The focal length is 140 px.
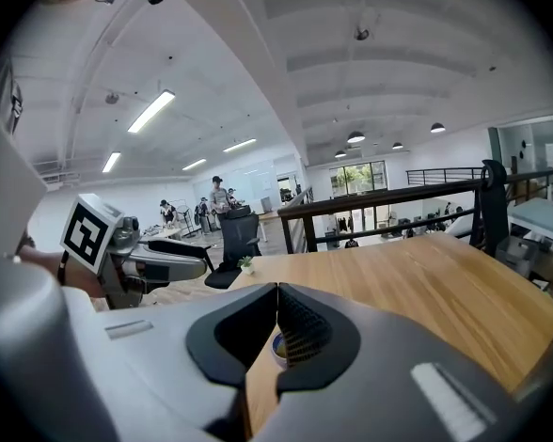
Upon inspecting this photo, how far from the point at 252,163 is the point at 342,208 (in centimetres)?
522.8

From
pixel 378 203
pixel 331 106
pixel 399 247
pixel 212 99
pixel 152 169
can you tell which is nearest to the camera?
pixel 399 247

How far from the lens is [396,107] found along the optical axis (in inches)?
127.38

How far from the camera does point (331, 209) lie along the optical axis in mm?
795

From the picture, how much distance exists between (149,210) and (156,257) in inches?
253.16

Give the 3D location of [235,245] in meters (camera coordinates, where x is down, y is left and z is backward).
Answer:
(0.308, 0.505, -1.712)

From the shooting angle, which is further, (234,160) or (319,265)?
(234,160)

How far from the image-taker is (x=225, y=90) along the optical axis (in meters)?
2.507

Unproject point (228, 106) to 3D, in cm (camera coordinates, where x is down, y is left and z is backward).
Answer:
(-310.7, 135.1, -314.6)

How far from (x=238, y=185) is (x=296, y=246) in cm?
516.0

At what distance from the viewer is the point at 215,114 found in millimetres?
3313

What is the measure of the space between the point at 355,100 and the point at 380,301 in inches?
209.02

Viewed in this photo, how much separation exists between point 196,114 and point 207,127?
2.595 feet

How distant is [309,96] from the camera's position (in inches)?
122.50

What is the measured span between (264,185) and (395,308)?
543.2 centimetres

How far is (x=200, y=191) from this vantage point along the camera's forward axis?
616.4 cm

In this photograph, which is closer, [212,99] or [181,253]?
[181,253]

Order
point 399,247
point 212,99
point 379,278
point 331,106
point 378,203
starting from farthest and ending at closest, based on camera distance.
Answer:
point 331,106 > point 212,99 > point 378,203 > point 399,247 > point 379,278

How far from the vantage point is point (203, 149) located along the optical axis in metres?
5.146

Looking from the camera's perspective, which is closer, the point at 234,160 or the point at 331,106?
the point at 331,106

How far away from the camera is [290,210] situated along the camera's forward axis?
86.4 centimetres

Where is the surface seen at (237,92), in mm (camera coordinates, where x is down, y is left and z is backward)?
(-3105, 978, -2675)

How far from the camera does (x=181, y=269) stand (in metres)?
0.165
